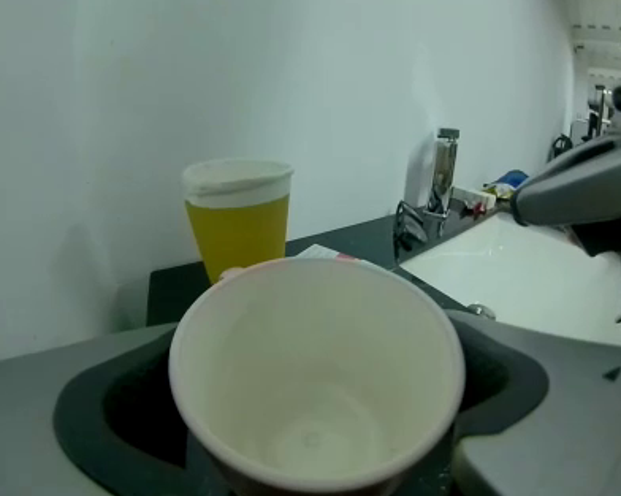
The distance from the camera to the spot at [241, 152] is 27.6 centimetres.
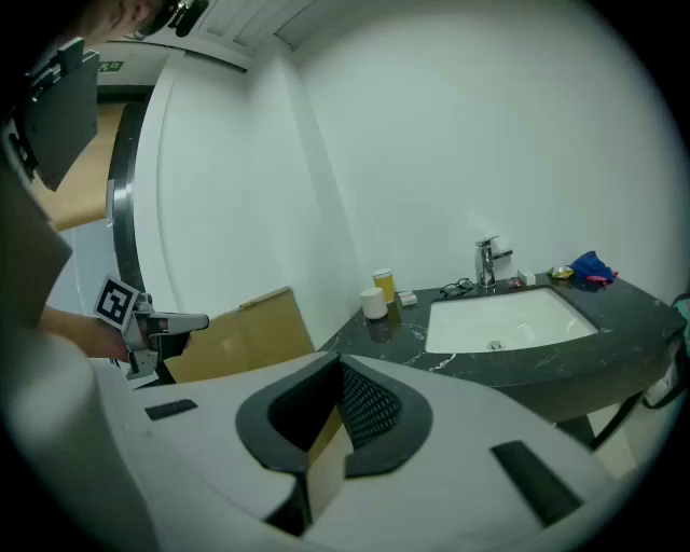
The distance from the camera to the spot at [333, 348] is 44.6 centimetres.
